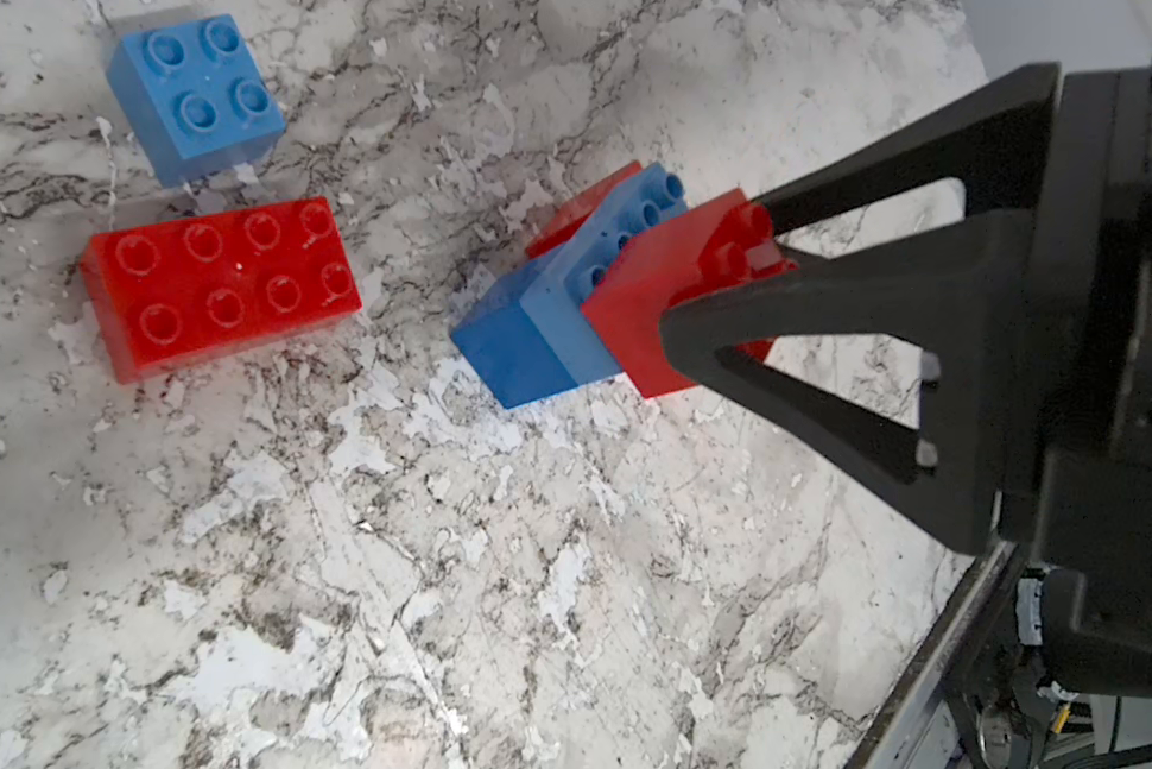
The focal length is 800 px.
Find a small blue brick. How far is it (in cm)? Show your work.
Pixel: (183, 74)
Edge pixels: (132, 128), (256, 66)
Size in the image = √((256 − 132)² + (128 − 66)²) = 139 px
Physical size ≈ 3.6 cm
Distance = focal length × physical size / size in the image = 800 × 3.6 / 139 = 20.7 cm
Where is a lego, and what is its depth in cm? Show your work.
Pixel: (198, 287)
Edge pixels: (96, 314), (341, 241)
Size in the image = √((341 − 96)² + (314 − 241)²) = 256 px
Physical size ≈ 6.3 cm
Distance = focal length × physical size / size in the image = 800 × 6.3 / 256 = 19.7 cm
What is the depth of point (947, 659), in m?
0.41
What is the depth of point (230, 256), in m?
0.20
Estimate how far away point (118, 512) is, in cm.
20.0
